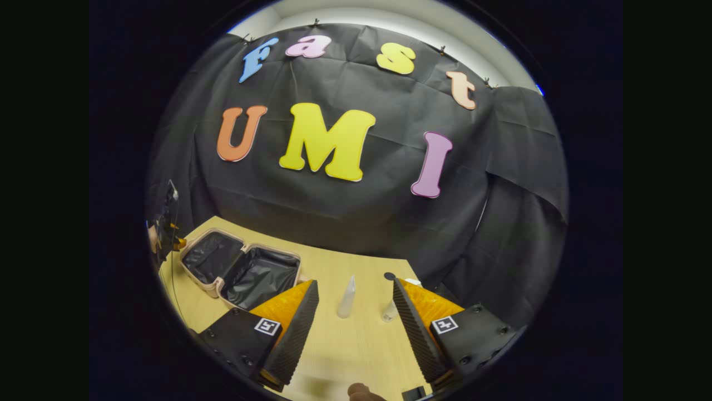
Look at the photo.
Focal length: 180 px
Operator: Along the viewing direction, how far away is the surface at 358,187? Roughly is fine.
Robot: I'd estimate 76cm.
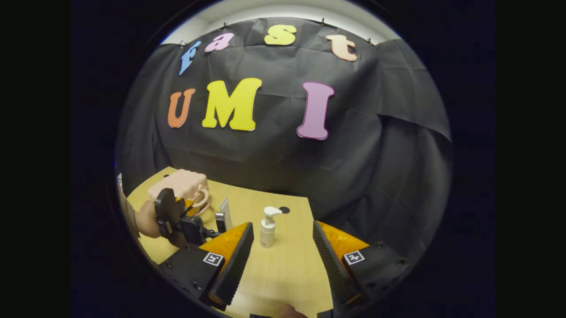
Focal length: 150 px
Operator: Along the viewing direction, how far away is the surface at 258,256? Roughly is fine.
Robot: I'd estimate 43cm.
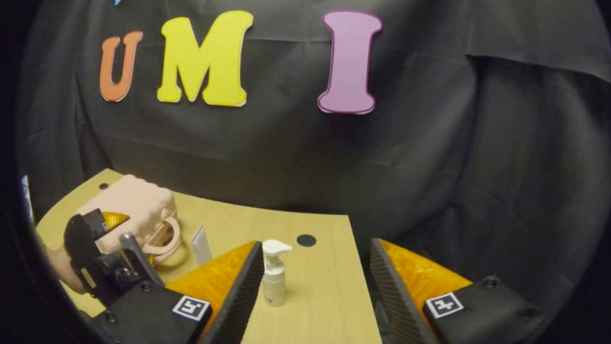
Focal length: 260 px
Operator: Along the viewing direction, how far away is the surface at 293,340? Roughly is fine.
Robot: I'd estimate 42cm.
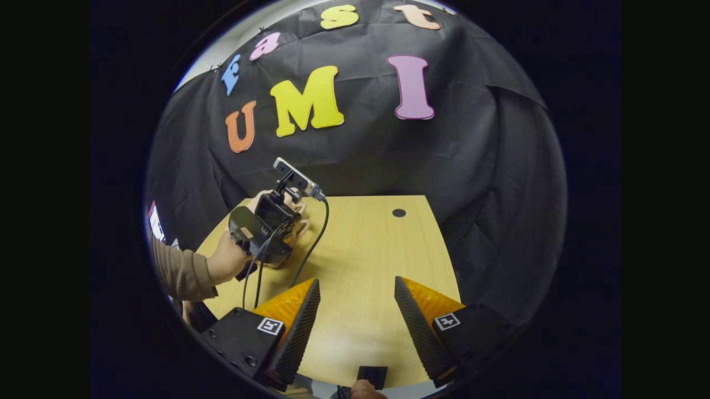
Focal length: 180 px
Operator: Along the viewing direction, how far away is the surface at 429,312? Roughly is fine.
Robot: I'd estimate 9cm.
